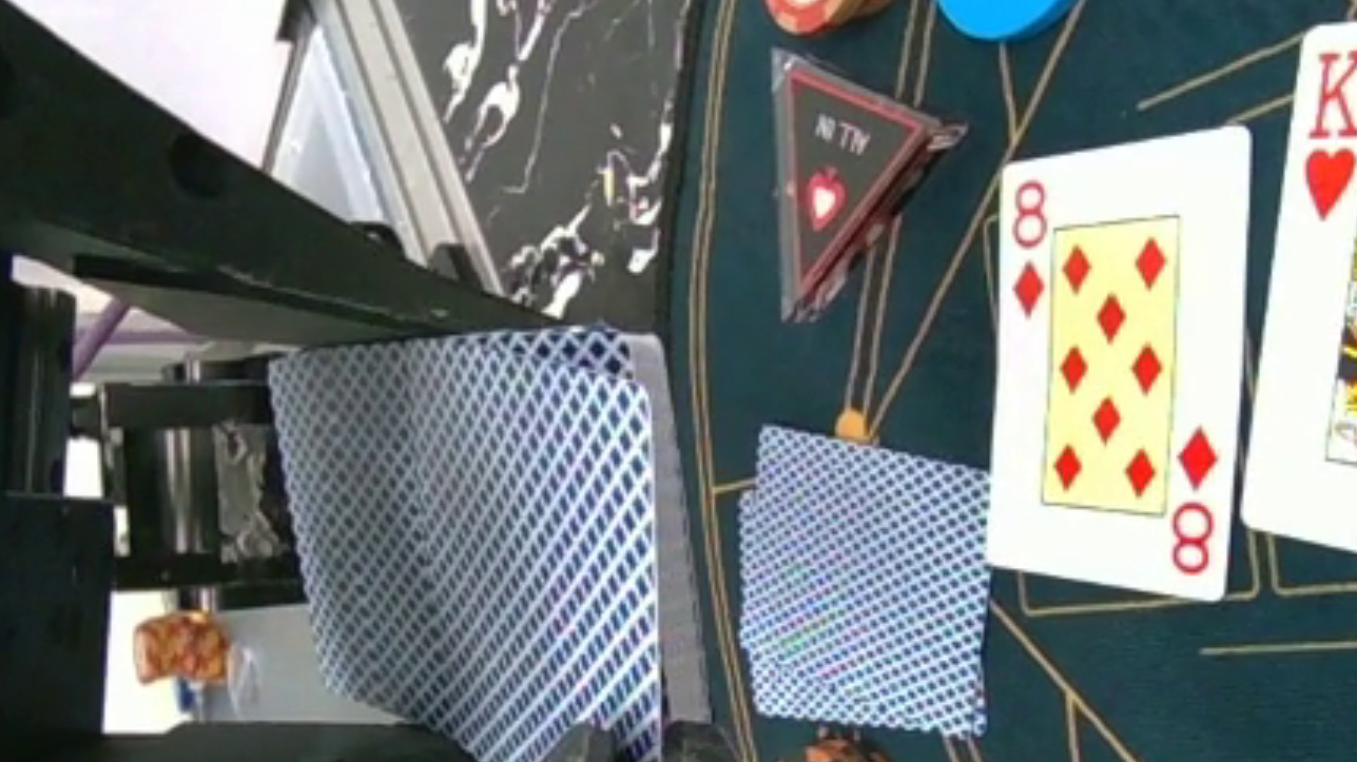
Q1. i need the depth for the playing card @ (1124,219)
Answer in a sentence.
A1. It's about 272 mm away.

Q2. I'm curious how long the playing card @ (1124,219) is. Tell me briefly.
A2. Best guess, 87 mm.

